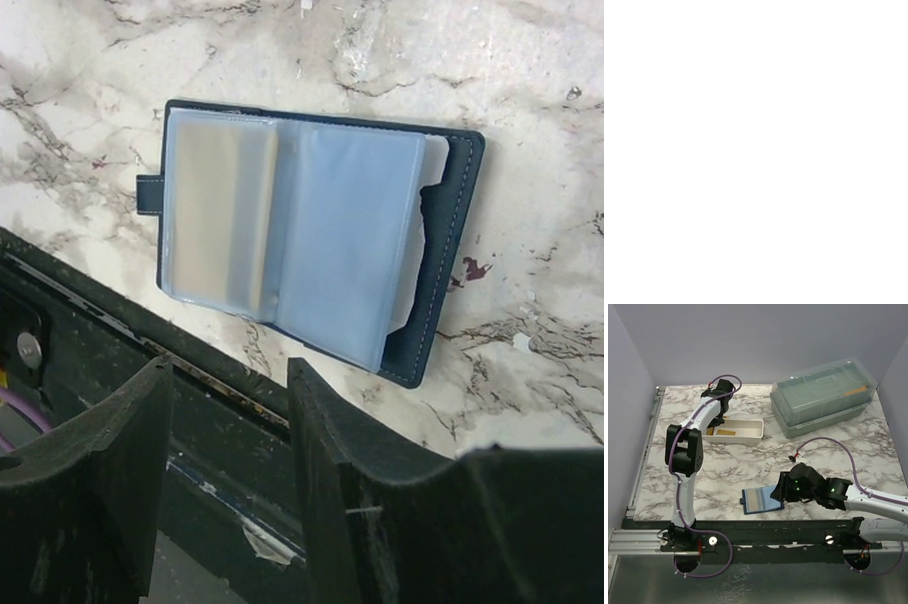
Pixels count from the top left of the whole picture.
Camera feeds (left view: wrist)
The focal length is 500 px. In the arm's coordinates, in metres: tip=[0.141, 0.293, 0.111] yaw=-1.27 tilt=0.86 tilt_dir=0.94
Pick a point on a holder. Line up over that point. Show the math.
Holder: at (307, 241)
Spot straight below the gripper: (335, 318)
Offset right in the picture ≈ -0.016 m
Offset up in the picture ≈ 0.031 m
Picture right, in the arm's axes = (cos(yaw), sin(yaw)) = (cos(-1.27), sin(-1.27)) = (0.296, -0.955)
Picture up, in the arm's axes = (-sin(yaw), cos(yaw)) = (0.955, 0.296)
Move = offset right · picture right + offset up · picture up = -0.016 · (0.296, -0.955) + 0.031 · (0.955, 0.296) = (0.025, 0.024) m
Goal = tip + move = (0.141, 0.293) + (0.025, 0.024) = (0.166, 0.317) m
Length of the move = √(0.025² + 0.024²) = 0.035 m
Lined up already (within 0.02 m)? 0.035 ≥ 0.02, so no
